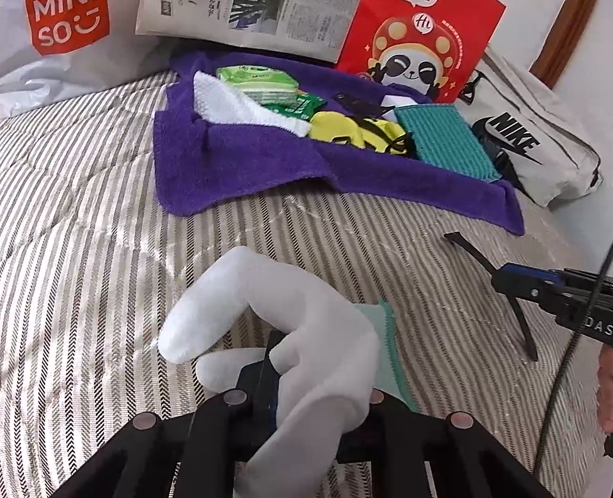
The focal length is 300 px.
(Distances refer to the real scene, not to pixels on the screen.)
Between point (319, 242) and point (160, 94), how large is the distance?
24.3 centimetres

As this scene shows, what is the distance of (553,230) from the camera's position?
0.39 m

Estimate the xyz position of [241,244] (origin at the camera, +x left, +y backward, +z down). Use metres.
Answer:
(0.038, -0.167, -0.003)

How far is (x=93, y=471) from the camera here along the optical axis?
0.126 ft

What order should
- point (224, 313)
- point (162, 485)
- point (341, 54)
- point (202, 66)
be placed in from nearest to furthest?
1. point (162, 485)
2. point (224, 313)
3. point (202, 66)
4. point (341, 54)

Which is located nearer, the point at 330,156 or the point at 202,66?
the point at 330,156

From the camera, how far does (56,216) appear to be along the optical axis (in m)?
0.14

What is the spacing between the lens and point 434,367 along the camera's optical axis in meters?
0.15

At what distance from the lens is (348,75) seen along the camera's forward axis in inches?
13.48

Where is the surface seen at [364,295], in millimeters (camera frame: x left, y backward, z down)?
(-34, -171, 28)

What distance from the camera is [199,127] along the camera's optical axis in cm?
15.6

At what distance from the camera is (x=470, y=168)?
269 millimetres

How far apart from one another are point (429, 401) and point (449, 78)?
1.542ft

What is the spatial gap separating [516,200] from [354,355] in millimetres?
325

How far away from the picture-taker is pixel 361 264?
0.610ft

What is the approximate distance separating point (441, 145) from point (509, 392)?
0.801ft

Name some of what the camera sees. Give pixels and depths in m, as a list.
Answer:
- white sock [306,340]: 0.079 m

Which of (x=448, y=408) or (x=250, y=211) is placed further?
(x=250, y=211)
